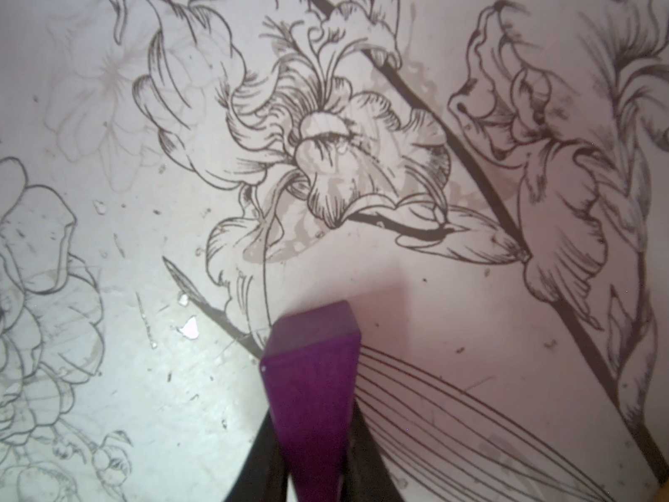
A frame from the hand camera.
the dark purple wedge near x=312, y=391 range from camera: 3 inches
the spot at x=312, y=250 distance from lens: 4 inches
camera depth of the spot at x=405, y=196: 4 inches
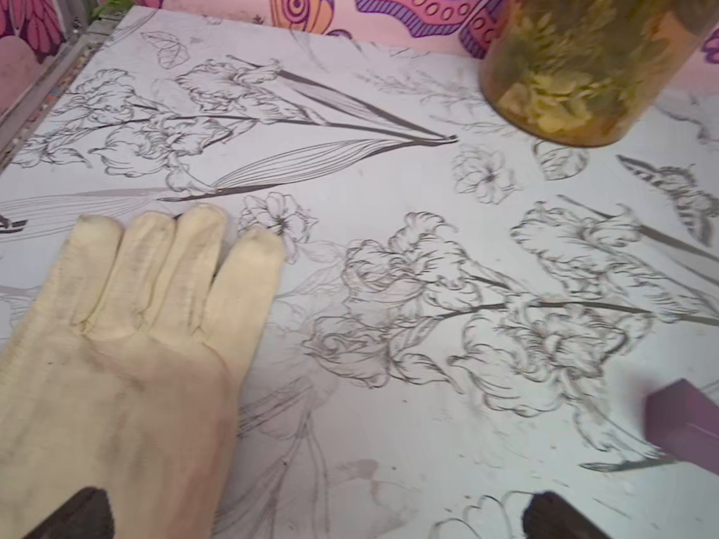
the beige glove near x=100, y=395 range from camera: 8 inches
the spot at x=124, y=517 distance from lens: 7 inches
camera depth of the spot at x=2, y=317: 9 inches
